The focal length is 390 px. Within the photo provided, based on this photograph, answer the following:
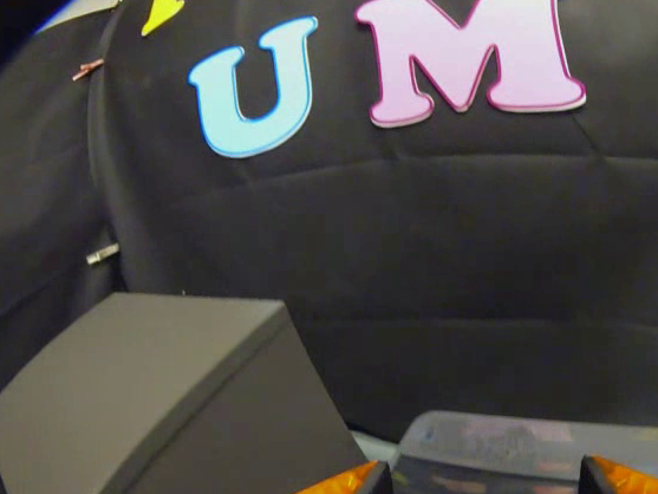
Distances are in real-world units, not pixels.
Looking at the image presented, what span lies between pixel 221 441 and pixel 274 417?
2.35 inches

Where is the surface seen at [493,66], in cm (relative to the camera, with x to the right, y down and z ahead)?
(21.6, -33.8, 51.4)

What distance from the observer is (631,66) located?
399mm

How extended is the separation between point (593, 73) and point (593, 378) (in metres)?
0.70

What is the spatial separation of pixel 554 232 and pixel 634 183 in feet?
0.55

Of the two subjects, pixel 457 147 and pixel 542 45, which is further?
pixel 457 147

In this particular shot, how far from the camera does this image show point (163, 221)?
0.98 m

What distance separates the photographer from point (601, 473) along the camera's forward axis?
0.09m

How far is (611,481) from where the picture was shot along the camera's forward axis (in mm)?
79

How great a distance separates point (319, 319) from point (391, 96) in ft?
1.84

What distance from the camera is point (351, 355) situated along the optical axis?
35.27 inches

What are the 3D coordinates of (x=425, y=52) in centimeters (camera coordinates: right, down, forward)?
(11.7, -37.3, 55.7)

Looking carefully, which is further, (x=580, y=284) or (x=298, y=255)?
(x=298, y=255)

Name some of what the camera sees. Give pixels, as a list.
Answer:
- top-loading washing machine (547, 441)

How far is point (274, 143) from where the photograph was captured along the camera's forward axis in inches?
29.35

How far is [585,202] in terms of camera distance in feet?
1.70

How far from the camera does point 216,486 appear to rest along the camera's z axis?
0.20 m

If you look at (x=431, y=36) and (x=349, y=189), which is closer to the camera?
(x=431, y=36)
